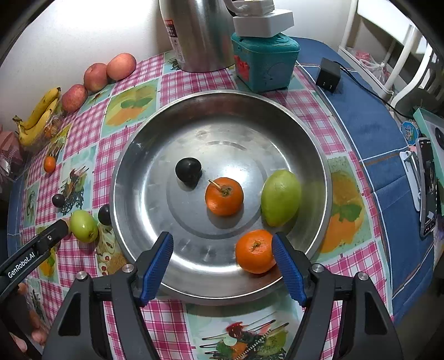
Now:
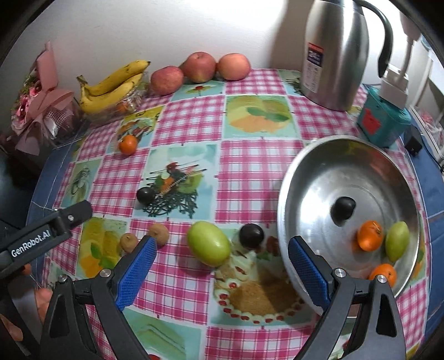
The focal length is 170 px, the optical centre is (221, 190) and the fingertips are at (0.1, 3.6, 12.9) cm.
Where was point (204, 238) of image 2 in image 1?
[76, 223]
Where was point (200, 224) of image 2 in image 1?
[76, 213]
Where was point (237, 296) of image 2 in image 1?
[111, 267]
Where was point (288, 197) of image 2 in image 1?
[119, 177]
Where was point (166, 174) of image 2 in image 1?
[69, 180]
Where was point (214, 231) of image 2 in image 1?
[84, 216]
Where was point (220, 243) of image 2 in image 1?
[86, 225]
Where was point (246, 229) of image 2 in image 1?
[101, 210]
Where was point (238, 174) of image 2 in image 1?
[105, 165]
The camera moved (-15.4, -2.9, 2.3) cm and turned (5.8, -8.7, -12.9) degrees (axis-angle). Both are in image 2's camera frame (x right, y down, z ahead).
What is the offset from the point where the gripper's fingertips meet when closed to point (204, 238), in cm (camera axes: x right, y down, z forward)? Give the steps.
In image 1: (76, 223)
Lens distortion: too large to triangulate
Depth by eye ≈ 15.7 cm
Right of the camera ≈ -1.6 cm
Down from the camera ≈ 4.6 cm
Offset = (right, down, depth) - fingertips = (-1.6, 4.6, 15.7) - (0.1, 3.6, 12.9) = (-1.7, 1.0, 2.8) cm
Between the fingers? no
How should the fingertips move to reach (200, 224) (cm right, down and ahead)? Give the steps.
In image 1: (76, 213)
Lens distortion: too large to triangulate
Depth by eye ≈ 16.9 cm
Right of the camera = (x - centre x) × depth / focal length = (200 - 221) × 16.9 / 170 = -2.1 cm
Down from the camera = (y - centre y) × depth / focal length = (224 - 190) × 16.9 / 170 = 3.4 cm
Offset = (right, down, depth) - fingertips = (-2.1, 3.4, 16.9) - (0.1, 3.6, 12.9) = (-2.2, -0.2, 4.0) cm
Between the fingers? no
